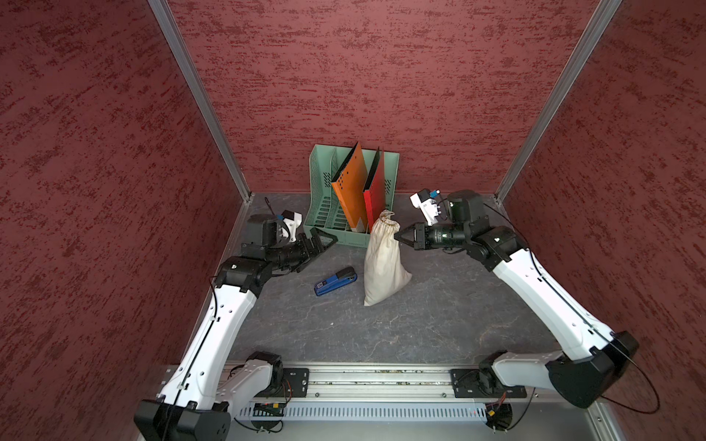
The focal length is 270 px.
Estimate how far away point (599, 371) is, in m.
0.376
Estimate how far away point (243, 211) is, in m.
1.230
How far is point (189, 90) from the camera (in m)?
0.868
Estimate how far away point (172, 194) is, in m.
0.788
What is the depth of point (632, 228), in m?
0.665
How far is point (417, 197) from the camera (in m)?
0.652
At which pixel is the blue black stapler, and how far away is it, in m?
(347, 275), 0.948 m
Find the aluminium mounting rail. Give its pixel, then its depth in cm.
(321, 382), 77.0 cm
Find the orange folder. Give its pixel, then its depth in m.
(351, 181), 0.933 m
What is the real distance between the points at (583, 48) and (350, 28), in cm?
68.2
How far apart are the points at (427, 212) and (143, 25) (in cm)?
86.9
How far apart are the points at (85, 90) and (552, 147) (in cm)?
130.4
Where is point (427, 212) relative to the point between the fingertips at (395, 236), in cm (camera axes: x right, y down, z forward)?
7.1, -6.1, -5.8
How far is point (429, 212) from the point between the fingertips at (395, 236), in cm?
11.2
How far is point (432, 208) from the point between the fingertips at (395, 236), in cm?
12.2
